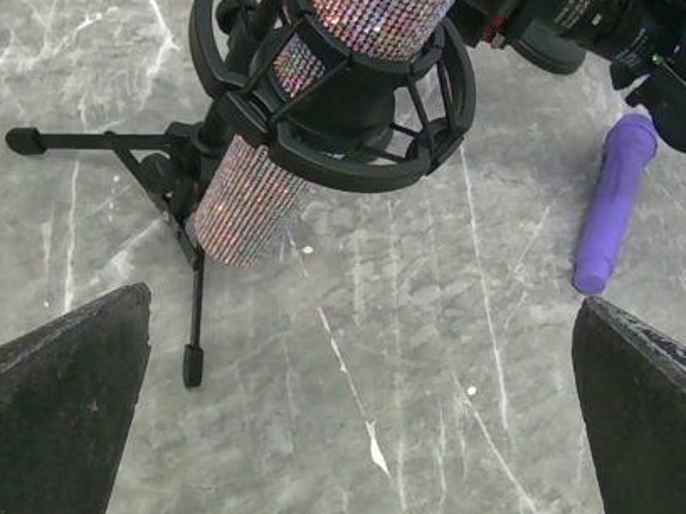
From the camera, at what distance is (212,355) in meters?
0.418

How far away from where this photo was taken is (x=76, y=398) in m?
0.118

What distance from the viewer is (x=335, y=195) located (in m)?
0.522

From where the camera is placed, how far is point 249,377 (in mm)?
421

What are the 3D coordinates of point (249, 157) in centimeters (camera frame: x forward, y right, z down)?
(26.9, -3.4, -3.7)

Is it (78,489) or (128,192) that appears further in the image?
(128,192)

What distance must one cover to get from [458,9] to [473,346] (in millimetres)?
227

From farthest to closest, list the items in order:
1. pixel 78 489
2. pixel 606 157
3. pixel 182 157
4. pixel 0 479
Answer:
1. pixel 606 157
2. pixel 182 157
3. pixel 78 489
4. pixel 0 479

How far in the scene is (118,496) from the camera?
0.360 meters

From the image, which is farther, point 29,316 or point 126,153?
point 126,153

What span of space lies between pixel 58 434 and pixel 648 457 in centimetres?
8.7

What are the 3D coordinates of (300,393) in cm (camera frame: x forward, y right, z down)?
(42.8, -2.4, 7.9)

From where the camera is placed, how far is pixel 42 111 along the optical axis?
456 millimetres

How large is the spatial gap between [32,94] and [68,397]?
0.395 metres

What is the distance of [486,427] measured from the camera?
47.0 cm

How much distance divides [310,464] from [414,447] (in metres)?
0.069

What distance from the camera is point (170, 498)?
369 millimetres
